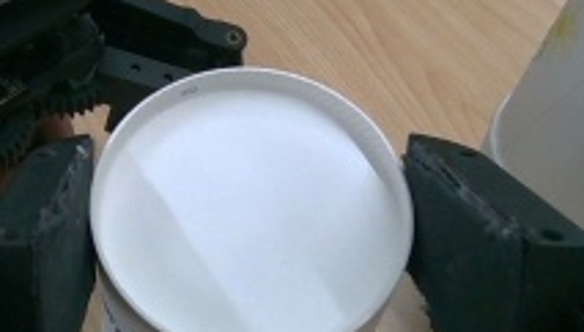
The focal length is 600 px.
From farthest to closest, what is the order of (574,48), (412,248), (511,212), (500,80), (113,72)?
(500,80) > (113,72) > (574,48) > (412,248) > (511,212)

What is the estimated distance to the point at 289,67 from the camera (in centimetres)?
35.6

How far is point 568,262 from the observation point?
7.9cm

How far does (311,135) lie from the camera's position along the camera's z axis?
11.5cm

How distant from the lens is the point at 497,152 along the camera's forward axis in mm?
191

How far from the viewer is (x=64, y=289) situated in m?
0.08

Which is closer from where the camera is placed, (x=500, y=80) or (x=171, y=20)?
(x=171, y=20)

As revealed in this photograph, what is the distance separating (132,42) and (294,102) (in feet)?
0.29

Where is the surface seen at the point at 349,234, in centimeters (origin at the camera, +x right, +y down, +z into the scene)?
(0.9, 1.1, 9.8)

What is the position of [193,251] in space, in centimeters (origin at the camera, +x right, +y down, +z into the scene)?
(-1.6, 1.3, 9.3)

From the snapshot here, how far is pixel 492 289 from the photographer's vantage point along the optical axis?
0.278 ft

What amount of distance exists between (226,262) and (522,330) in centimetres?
4.1

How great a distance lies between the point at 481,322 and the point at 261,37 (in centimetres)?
30.5

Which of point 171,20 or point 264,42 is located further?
point 264,42

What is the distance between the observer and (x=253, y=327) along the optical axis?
0.09 metres

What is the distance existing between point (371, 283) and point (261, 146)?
0.03 m

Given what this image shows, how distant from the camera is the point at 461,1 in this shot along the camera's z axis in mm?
390

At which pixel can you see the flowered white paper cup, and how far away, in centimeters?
(239, 256), 9.4 centimeters
